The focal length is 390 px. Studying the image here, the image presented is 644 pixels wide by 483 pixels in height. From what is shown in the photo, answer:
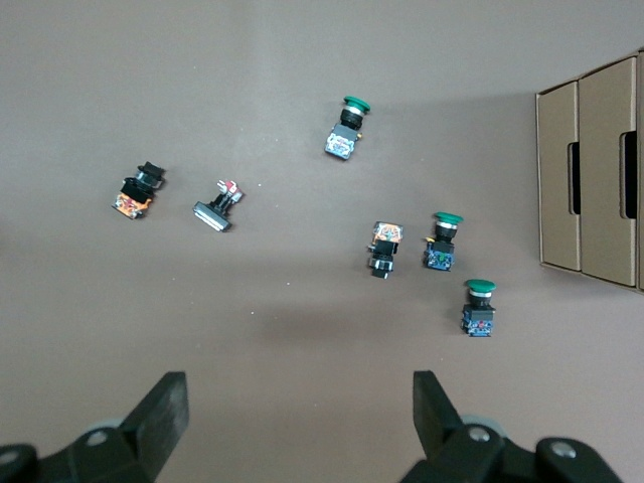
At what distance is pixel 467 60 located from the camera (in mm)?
534

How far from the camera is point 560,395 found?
601mm

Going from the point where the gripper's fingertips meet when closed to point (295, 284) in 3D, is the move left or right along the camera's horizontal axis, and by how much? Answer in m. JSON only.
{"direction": "left", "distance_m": 0.031}

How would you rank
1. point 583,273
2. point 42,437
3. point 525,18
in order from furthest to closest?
1. point 42,437
2. point 525,18
3. point 583,273

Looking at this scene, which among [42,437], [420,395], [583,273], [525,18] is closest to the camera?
[420,395]

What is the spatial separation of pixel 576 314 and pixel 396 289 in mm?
280

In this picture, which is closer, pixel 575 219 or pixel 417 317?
pixel 575 219

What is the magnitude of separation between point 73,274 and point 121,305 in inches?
3.09

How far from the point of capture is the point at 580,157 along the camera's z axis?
47.4 cm

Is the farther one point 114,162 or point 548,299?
point 548,299

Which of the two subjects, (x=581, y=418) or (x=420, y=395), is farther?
(x=581, y=418)

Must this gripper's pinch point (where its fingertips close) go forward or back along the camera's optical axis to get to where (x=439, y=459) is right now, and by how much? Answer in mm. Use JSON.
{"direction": "back", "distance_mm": 70}

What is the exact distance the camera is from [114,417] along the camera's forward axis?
22.74 inches

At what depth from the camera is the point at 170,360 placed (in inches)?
22.44

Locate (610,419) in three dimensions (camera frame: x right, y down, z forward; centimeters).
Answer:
(45.1, 27.8, 60.9)

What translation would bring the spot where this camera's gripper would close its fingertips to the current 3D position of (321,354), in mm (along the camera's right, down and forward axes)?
(6, 106, 414)

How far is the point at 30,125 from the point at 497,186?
25.66 inches

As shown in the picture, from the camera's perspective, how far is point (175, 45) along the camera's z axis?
1.695 ft

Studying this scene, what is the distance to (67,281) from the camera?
549mm

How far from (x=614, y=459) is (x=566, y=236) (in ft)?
1.30

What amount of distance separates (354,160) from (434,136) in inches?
4.60

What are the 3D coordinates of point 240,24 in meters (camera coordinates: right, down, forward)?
(-0.112, -0.292, 0.516)

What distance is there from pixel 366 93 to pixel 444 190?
0.17 m

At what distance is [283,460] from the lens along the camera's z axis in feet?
1.96

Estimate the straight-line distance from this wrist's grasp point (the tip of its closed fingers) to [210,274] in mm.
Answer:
421

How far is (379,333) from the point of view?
0.58 m

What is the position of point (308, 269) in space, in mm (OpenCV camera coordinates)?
(-23, 37, 561)
